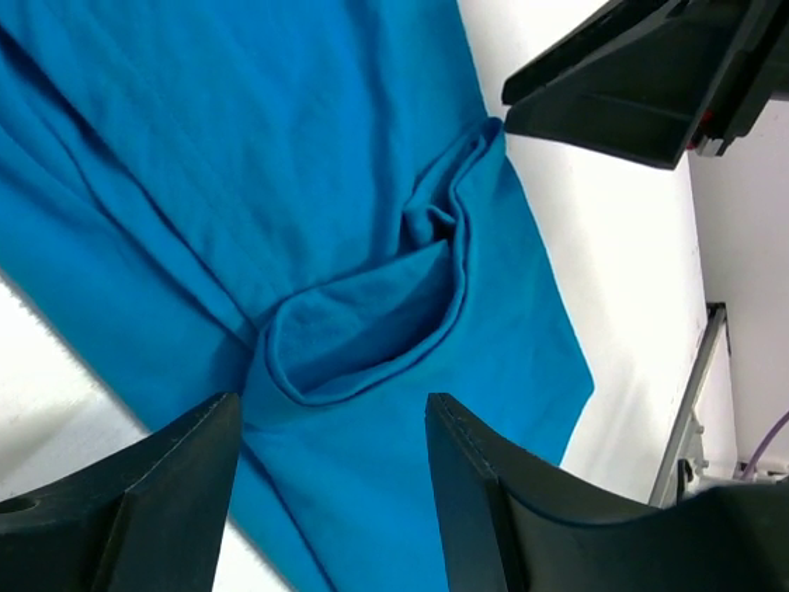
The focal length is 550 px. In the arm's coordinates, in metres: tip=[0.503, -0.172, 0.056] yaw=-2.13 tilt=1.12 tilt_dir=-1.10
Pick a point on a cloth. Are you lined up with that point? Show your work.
Cloth: pixel (322, 169)
Going straight down, the gripper lands at: (272, 398)
Offset right in the image ≈ 0.029 m
Offset up in the image ≈ 0.078 m
Image right, in the arm's axes = (cos(yaw), sin(yaw)) = (cos(-2.13), sin(-2.13)) = (-0.531, -0.848)
Image up, in the arm's axes = (-sin(yaw), cos(yaw)) = (0.848, -0.531)
Move = offset right × image right + offset up × image up = 0.029 × (-0.531, -0.848) + 0.078 × (0.848, -0.531) = (0.051, -0.066) m
New position = tip + move = (0.503, -0.172) + (0.051, -0.066) = (0.554, -0.238) m
Length of the move = √(0.051² + (-0.066)²) = 0.083 m
Lined up (within 0.02 m)? 0.083 ≥ 0.02, so no
